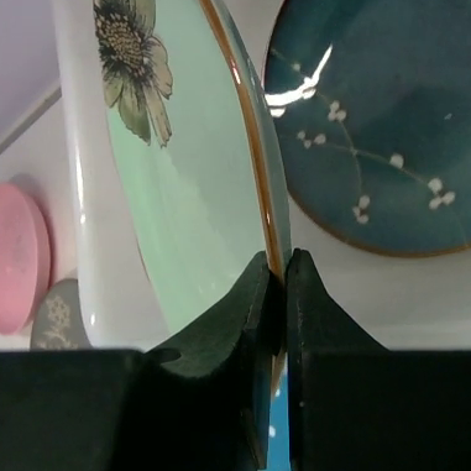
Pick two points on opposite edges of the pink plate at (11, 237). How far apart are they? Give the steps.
Physical span: about 19.6 cm
Edge pixels: (12, 184), (12, 333)
Span in the image = 333 - 184 = 149 px
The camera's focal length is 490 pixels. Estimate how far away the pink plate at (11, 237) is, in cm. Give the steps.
Depth = focal length * physical span / span in the image = 490 * 19.6 / 149 = 64.5 cm
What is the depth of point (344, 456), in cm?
2.9
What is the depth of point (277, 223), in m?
0.13
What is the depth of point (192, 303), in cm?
22.2
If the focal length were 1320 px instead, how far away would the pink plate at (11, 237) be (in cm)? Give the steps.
Depth = focal length * physical span / span in the image = 1320 * 19.6 / 149 = 173.6 cm
